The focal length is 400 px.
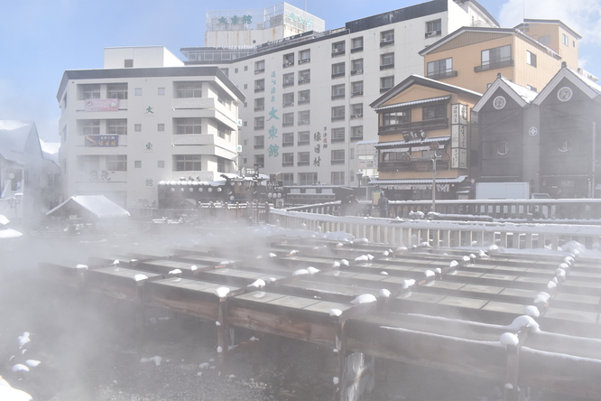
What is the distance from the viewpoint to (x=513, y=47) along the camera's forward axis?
27266mm

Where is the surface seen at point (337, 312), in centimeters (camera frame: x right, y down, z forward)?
(30, 89, 319)

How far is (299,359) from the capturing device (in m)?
4.53

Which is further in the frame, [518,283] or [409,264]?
[409,264]

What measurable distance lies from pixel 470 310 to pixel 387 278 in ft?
4.57

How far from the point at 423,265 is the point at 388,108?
88.1 ft

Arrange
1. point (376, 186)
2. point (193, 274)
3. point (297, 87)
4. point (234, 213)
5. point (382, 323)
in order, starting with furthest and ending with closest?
point (297, 87) > point (376, 186) > point (234, 213) > point (193, 274) > point (382, 323)

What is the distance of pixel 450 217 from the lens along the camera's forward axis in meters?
13.3

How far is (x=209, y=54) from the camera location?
53.6 meters

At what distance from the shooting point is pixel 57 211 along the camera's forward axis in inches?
437

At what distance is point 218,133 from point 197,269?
32.2 metres

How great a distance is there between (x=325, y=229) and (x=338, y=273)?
639 cm

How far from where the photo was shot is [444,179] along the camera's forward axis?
27.2 m

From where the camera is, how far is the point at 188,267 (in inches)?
215

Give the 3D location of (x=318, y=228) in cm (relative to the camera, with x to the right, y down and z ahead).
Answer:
(50, 79, 1148)

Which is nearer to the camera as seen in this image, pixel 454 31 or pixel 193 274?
pixel 193 274

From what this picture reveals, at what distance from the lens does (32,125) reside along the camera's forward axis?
2284 cm

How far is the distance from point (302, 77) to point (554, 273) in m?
42.8

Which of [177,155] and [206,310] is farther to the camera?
[177,155]

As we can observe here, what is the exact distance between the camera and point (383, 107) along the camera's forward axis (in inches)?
1217

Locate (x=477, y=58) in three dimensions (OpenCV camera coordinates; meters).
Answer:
(12.90, -10.34, 29.22)

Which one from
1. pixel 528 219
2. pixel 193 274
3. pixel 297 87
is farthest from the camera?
pixel 297 87

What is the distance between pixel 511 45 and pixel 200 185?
24256mm
